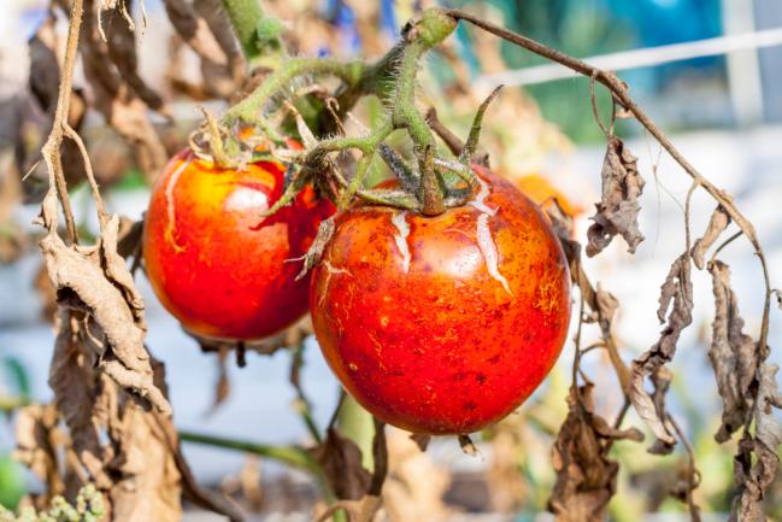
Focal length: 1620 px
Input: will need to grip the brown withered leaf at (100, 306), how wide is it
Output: 2.2 cm
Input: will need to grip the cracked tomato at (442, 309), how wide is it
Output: 6.8 cm
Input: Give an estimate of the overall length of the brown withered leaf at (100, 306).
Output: 6.7 cm
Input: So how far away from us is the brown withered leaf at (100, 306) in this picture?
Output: 43.7 cm
